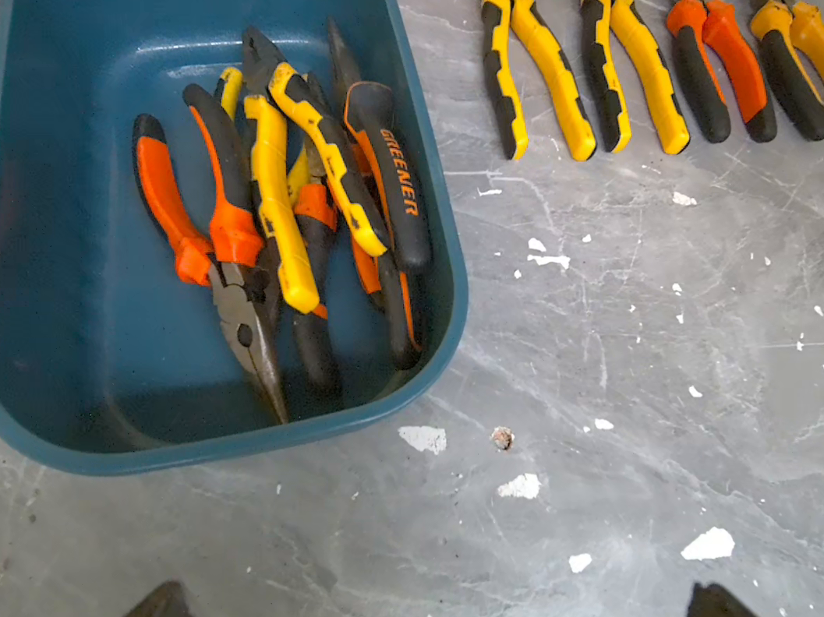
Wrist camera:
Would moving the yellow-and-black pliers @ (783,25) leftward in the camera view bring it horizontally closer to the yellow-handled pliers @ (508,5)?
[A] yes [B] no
[A] yes

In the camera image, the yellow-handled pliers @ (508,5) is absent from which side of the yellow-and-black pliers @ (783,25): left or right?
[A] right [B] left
[A] right

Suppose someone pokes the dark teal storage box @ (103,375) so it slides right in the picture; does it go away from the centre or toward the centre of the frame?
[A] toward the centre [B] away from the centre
[A] toward the centre

